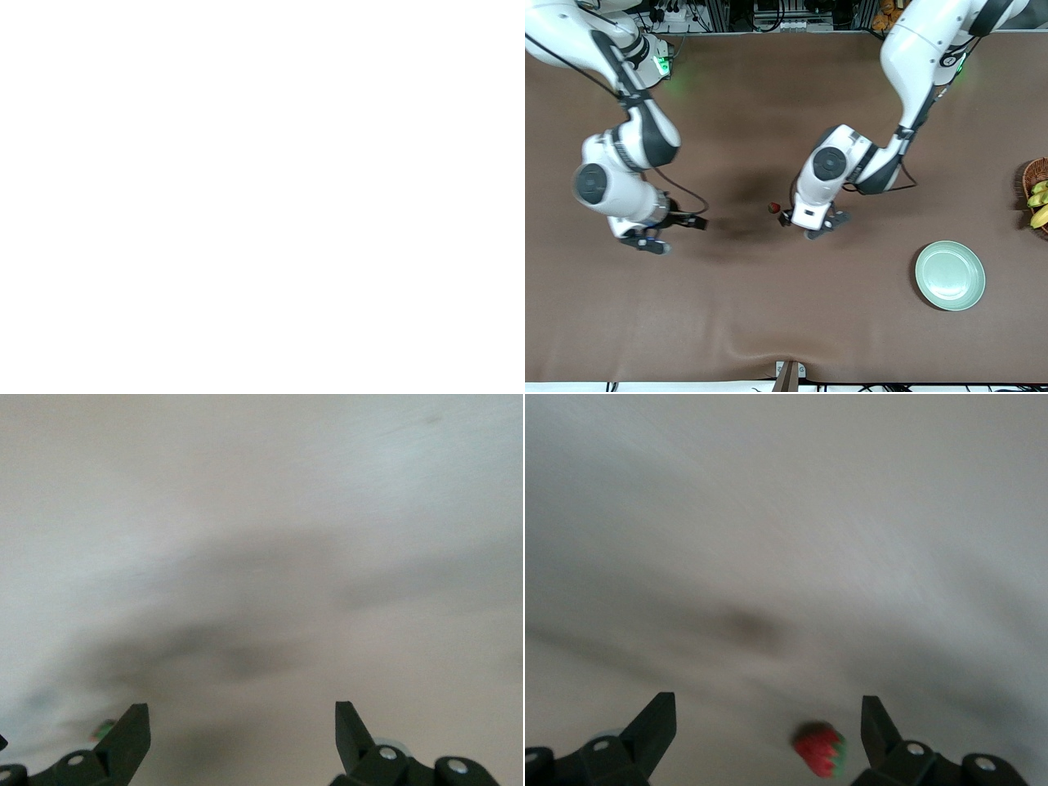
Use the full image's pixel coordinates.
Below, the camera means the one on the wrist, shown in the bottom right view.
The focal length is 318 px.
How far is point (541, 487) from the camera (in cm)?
18.1
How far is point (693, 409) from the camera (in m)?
0.183
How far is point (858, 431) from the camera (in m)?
0.197
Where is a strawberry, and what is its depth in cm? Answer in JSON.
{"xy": [820, 749], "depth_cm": 22.1}
